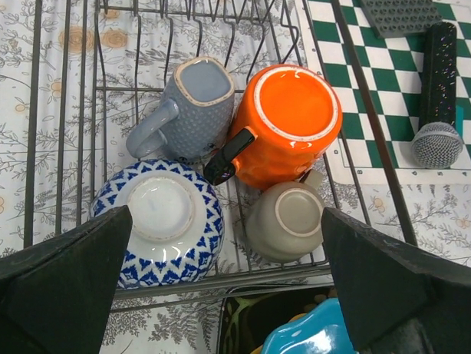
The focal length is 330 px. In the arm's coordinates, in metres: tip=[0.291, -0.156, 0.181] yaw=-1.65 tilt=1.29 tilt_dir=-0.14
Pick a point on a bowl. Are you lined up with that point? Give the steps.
Bowl: pixel (164, 190)
Where the gripper would land if lowered straight down: (194, 254)
Error right in the picture ~ -0.025 m
Error up in the picture ~ 0.042 m
Picture right, in the arm's axes = (cos(yaw), sin(yaw)) = (cos(-1.65), sin(-1.65)) = (-0.079, -0.997)
Picture up, in the arm's axes = (-sin(yaw), cos(yaw)) = (0.997, -0.079)
Move = error right * picture right + error up * picture up = -0.025 * (-0.079, -0.997) + 0.042 * (0.997, -0.079) = (0.044, 0.022) m
New position = tip + move = (0.291, -0.156) + (0.044, 0.022) = (0.335, -0.134) m
Length of the move = sqrt(0.044**2 + 0.022**2) = 0.049 m
Lined up (within 0.02 m)? 0.049 >= 0.02, so no
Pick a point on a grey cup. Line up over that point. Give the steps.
Grey cup: pixel (284, 220)
Where the gripper would land if lowered straight down: (194, 254)
Error right in the picture ~ 0.067 m
Error up in the picture ~ 0.026 m
Picture right, in the arm's axes = (cos(yaw), sin(yaw)) = (cos(-1.65), sin(-1.65)) = (-0.079, -0.997)
Picture up, in the arm's axes = (-sin(yaw), cos(yaw)) = (0.997, -0.079)
Move = error right * picture right + error up * picture up = 0.067 * (-0.079, -0.997) + 0.026 * (0.997, -0.079) = (0.021, -0.069) m
New position = tip + move = (0.291, -0.156) + (0.021, -0.069) = (0.312, -0.225) m
Length of the move = sqrt(0.021**2 + (-0.069)**2) = 0.072 m
Lined up before the move (within 0.02 m)? 0.072 >= 0.02, so no
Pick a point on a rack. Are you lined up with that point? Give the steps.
Rack: pixel (243, 19)
Where the gripper would land if lowered straight down: (194, 254)
Error right in the picture ~ 0.058 m
Error up in the picture ~ 0.317 m
Picture right, in the arm's axes = (cos(yaw), sin(yaw)) = (cos(-1.65), sin(-1.65)) = (-0.079, -0.997)
Picture up, in the arm's axes = (-sin(yaw), cos(yaw)) = (0.997, -0.079)
Move = error right * picture right + error up * picture up = 0.058 * (-0.079, -0.997) + 0.317 * (0.997, -0.079) = (0.311, -0.083) m
New position = tip + move = (0.291, -0.156) + (0.311, -0.083) = (0.602, -0.239) m
Length of the move = sqrt(0.311**2 + (-0.083)**2) = 0.322 m
Lined up (within 0.02 m)? 0.322 >= 0.02, so no
